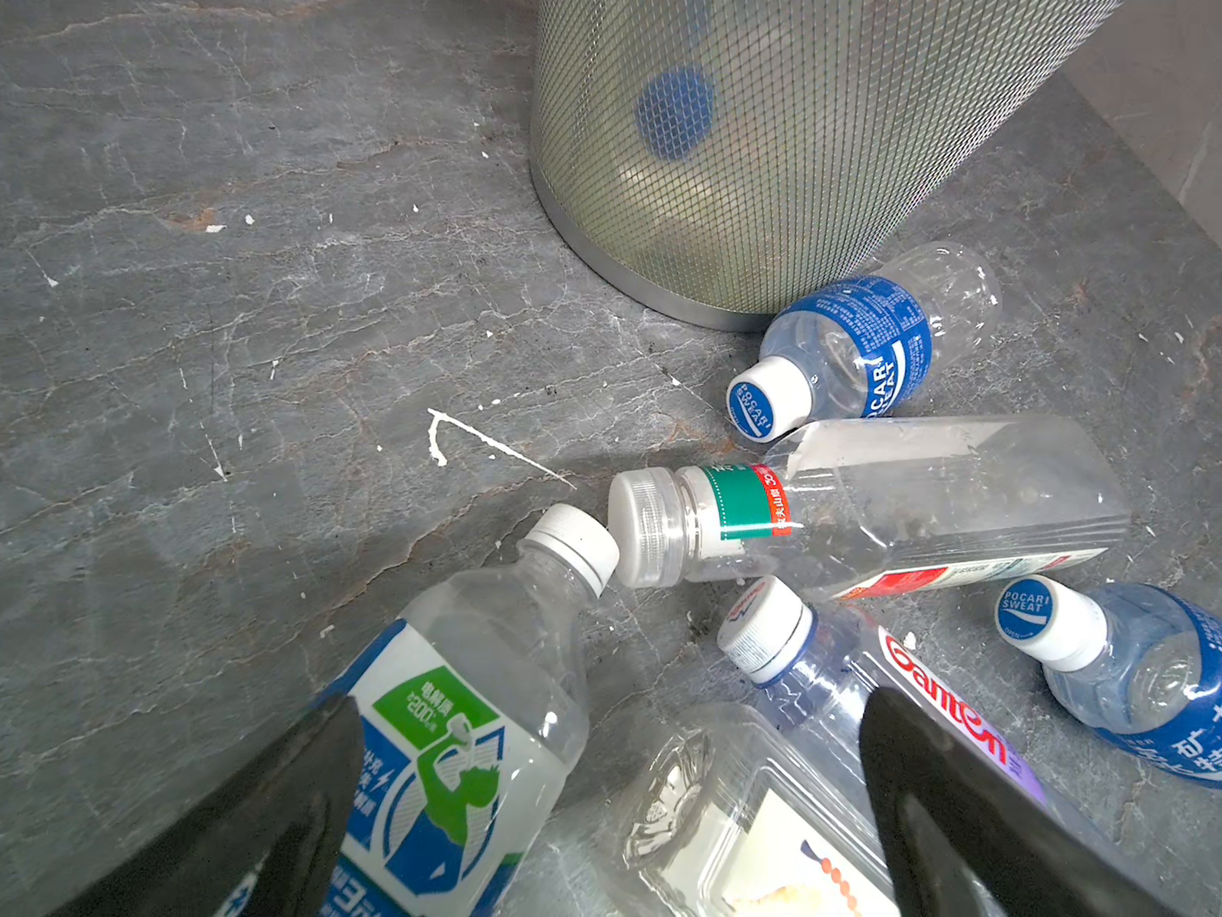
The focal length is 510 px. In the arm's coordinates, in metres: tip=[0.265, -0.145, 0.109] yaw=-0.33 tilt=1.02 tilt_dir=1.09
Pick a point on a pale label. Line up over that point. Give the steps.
Pale label: at (783, 866)
Where the gripper would land: (572, 738)
Offset right in the image ≈ 0.053 m
Offset up in the image ≈ -0.026 m
Image right, in the arm's axes = (cos(yaw), sin(yaw)) = (cos(-0.33), sin(-0.33)) = (0.946, -0.324)
Image up, in the arm's axes = (-sin(yaw), cos(yaw)) = (0.324, 0.946)
Move = offset right × image right + offset up × image up = 0.053 × (0.946, -0.324) + (-0.026) × (0.324, 0.946) = (0.042, -0.042) m
New position = tip + move = (0.265, -0.145) + (0.042, -0.042) = (0.307, -0.187) m
Distance to move = √(0.042² + (-0.042)²) = 0.059 m
Already lined up (within 0.02 m)? 0.059 ≥ 0.02, so no
